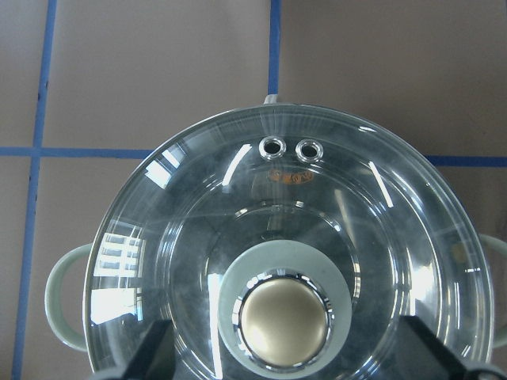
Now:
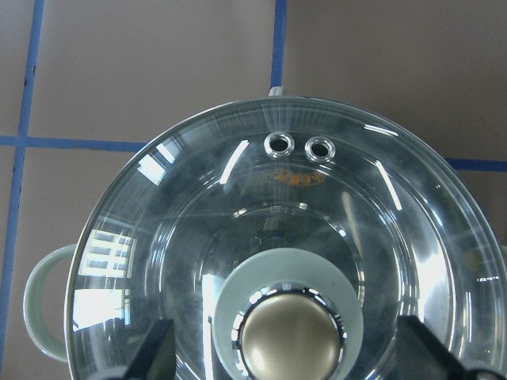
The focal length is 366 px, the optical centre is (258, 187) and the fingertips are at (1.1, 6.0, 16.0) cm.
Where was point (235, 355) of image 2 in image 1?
[237, 337]
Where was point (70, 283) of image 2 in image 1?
[87, 284]
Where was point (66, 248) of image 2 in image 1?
[82, 248]
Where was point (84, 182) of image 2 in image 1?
[96, 188]
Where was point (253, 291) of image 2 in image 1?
[251, 277]
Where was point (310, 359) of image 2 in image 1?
[301, 336]
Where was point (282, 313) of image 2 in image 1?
[276, 295]
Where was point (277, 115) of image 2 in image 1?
[271, 121]
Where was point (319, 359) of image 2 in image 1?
[310, 336]
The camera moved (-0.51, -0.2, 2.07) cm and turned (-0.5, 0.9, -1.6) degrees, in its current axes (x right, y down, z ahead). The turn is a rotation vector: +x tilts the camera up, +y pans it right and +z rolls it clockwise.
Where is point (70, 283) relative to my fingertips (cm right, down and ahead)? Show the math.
In image 1: (87, 284)
Lens distortion: small
With the camera's turn undone = (87, 284) rotated by (0.5, -0.9, 1.6) degrees = (78, 276)
Parallax in x = 78 - 70 = 8 px, too small to triangulate
Estimated depth ≈ 20.2 cm
Right of the camera = (x - centre x) * depth / focal length = (70 - 258) * 20.2 / 366 = -10.4 cm
Down from the camera = (y - centre y) * depth / focal length = (283 - 187) * 20.2 / 366 = 5.3 cm
From the fingertips = (right, down, depth) - fingertips = (-10.4, 5.3, 20.2) - (1.1, 6.0, 16.0) = (-11.5, -0.7, 4.2) cm
If I closed now, would that point be between the fingertips? no
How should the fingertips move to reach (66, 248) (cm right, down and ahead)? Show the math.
In image 1: (82, 248)
Lens distortion: small
With the camera's turn undone = (82, 248) rotated by (0.5, -0.9, 1.6) degrees = (74, 240)
Parallax in x = 74 - 66 = 8 px, too small to triangulate
Estimated depth ≈ 23.1 cm
Right of the camera = (x - centre x) * depth / focal length = (66 - 258) * 23.1 / 366 = -12.1 cm
Down from the camera = (y - centre y) * depth / focal length = (248 - 187) * 23.1 / 366 = 3.9 cm
From the fingertips = (right, down, depth) - fingertips = (-12.1, 3.9, 23.1) - (1.1, 6.0, 16.0) = (-13.2, -2.1, 7.1) cm
If I closed now, would that point be between the fingertips? no
